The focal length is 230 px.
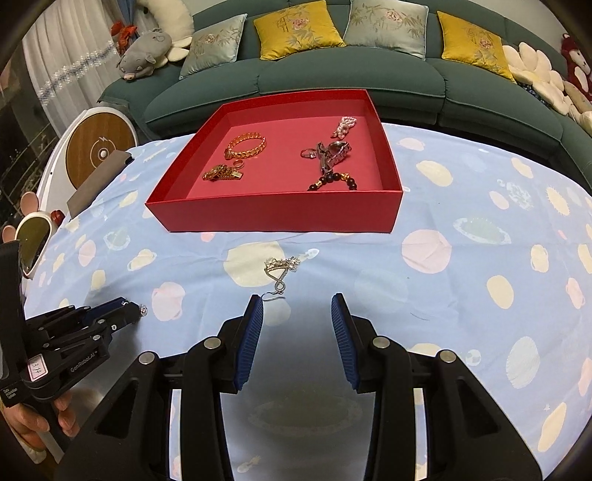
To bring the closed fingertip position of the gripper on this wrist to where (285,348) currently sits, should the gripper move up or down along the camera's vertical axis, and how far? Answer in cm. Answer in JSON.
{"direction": "down", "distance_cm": 4.0}

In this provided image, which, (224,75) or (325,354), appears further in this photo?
(224,75)

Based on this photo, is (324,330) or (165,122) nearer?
(324,330)

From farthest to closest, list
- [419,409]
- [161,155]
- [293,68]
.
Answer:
1. [293,68]
2. [161,155]
3. [419,409]

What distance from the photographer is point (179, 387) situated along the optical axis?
0.210 feet

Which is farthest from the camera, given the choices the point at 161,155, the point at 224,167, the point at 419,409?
the point at 161,155

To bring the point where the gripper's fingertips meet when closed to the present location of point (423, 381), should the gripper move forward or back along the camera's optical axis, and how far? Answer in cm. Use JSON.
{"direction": "back", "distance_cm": 6.6}

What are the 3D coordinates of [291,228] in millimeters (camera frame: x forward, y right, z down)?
(201, -4, -10)

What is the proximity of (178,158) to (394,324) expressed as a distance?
28.5 cm

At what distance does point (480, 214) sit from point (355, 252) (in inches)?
5.90

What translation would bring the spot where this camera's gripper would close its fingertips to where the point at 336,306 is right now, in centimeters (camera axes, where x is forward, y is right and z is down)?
(-2.1, 1.9, -0.4)

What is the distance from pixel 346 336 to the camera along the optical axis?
0.086 metres

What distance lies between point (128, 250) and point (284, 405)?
0.830 feet

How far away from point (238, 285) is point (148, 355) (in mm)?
120

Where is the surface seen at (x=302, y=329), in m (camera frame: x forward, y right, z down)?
(0.154, 0.005, 0.064)

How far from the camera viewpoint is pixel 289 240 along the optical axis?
198mm

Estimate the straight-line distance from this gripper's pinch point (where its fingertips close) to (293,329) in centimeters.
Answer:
3.9

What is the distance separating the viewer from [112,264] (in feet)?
0.737

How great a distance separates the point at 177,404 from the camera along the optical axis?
0.126 metres

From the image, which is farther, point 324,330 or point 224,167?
point 224,167

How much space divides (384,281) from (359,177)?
123 mm

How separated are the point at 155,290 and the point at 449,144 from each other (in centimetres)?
41.1

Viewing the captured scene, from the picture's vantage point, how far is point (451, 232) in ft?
0.580

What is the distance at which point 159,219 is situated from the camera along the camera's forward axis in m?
0.215

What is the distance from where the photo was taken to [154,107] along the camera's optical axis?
2.833 ft

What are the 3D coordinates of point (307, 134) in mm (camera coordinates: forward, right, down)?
(304, 16, -152)

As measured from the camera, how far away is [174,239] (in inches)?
9.00
